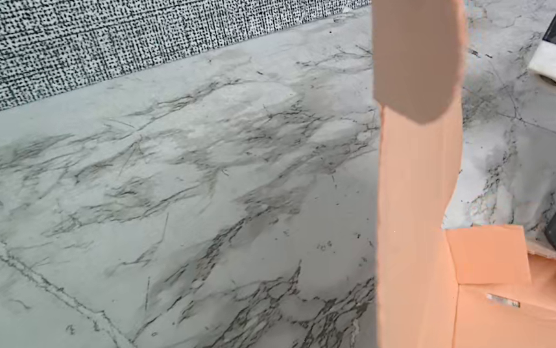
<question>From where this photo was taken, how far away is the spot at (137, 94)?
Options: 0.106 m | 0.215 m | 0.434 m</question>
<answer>0.434 m</answer>
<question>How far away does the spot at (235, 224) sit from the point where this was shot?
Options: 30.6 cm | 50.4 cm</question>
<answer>30.6 cm</answer>
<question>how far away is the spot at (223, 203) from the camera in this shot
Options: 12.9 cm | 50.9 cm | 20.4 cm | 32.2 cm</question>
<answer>32.2 cm</answer>
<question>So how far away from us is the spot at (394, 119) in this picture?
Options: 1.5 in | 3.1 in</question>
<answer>3.1 in</answer>
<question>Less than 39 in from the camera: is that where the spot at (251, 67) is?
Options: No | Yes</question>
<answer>Yes</answer>
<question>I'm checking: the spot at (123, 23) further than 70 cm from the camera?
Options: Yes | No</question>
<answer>No</answer>
